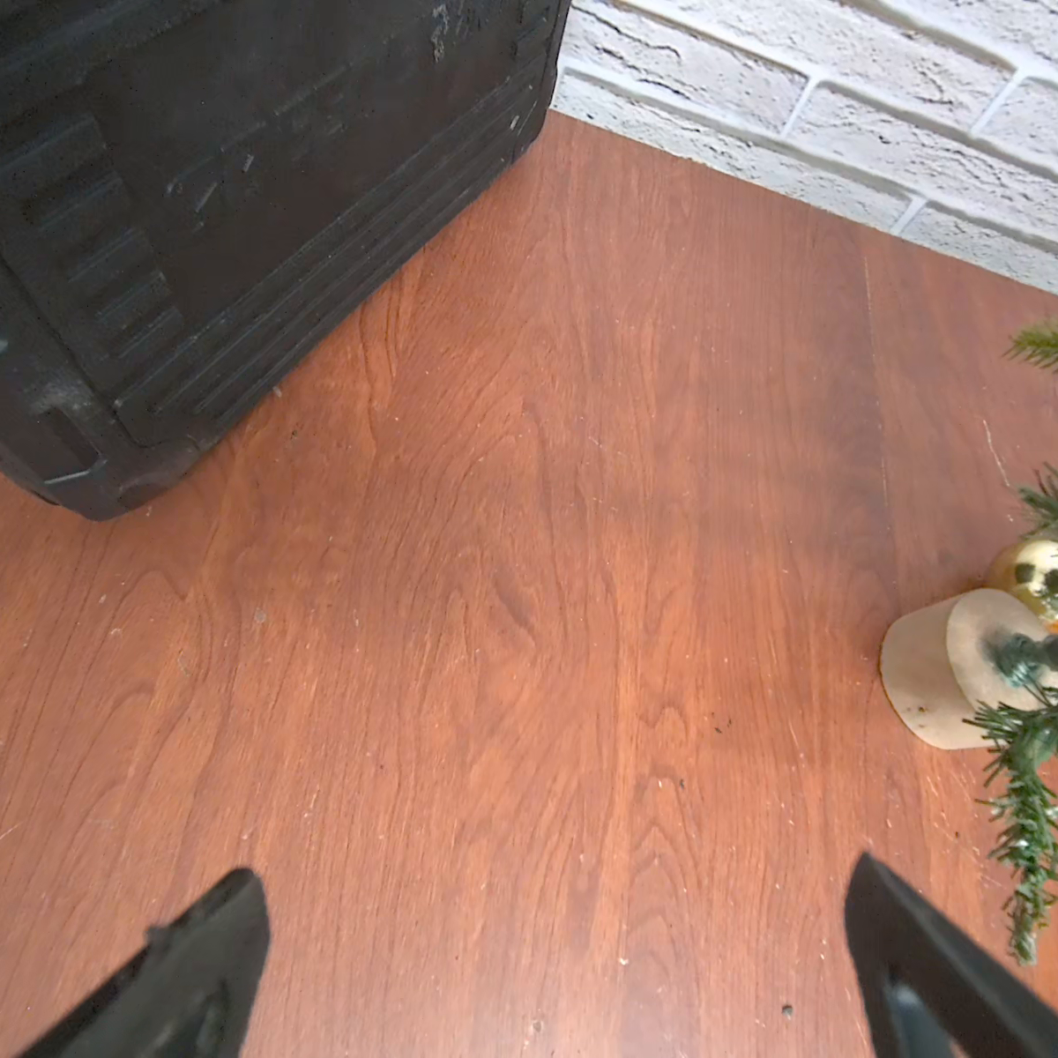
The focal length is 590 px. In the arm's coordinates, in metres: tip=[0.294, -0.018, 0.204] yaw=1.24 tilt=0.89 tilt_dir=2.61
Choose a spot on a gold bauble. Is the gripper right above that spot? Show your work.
Gold bauble: pixel (1017, 575)
Spot straight below the gripper: (460, 833)
Error right in the picture ≈ 0.326 m
Error up in the picture ≈ 0.131 m
Picture right, in the arm's axes = (cos(yaw), sin(yaw)) = (cos(1.24), sin(1.24)) = (0.325, 0.946)
Picture up, in the arm's axes = (-sin(yaw), cos(yaw)) = (-0.946, 0.325)
Move = error right · picture right + error up · picture up = 0.326 · (0.325, 0.946) + 0.131 · (-0.946, 0.325) = (-0.018, 0.351) m
Target = tip + move = (0.294, -0.018) + (-0.018, 0.351) = (0.276, 0.333) m
Distance to move = √((-0.018)² + 0.351²) = 0.351 m
Lined up (within 0.02 m)? 0.351 ≥ 0.02, so no
